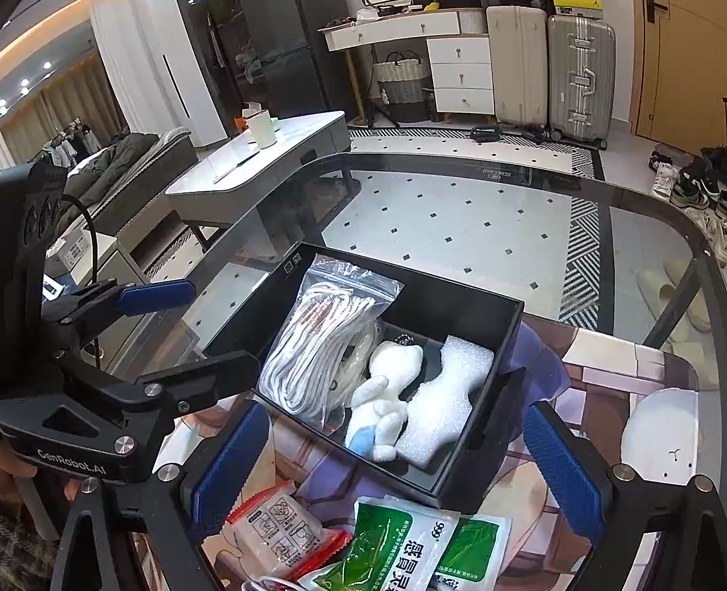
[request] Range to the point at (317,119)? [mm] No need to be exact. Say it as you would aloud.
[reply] one thousand one hundred forty-five millimetres
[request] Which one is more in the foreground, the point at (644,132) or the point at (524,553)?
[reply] the point at (524,553)
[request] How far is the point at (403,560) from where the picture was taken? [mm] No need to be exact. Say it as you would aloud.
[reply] one hundred thirty-one millimetres
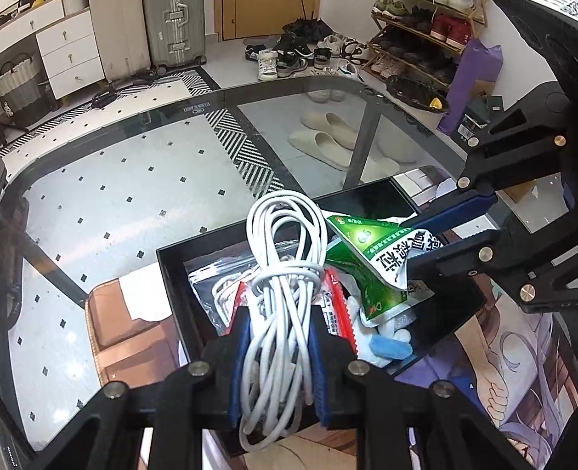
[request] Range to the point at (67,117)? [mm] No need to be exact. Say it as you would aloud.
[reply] one thousand one hundred thirty-five millimetres
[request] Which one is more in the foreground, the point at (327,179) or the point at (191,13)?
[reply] the point at (327,179)
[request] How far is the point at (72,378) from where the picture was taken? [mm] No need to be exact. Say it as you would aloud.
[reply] four hundred eighty-seven millimetres
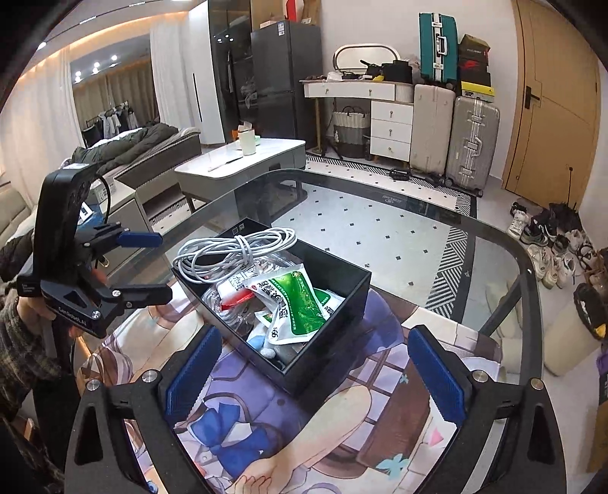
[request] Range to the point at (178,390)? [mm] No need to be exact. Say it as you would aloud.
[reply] sixty-one millimetres
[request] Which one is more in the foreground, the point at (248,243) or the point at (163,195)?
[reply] the point at (248,243)
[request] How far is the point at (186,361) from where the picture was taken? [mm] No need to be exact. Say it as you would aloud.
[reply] seventy-two millimetres
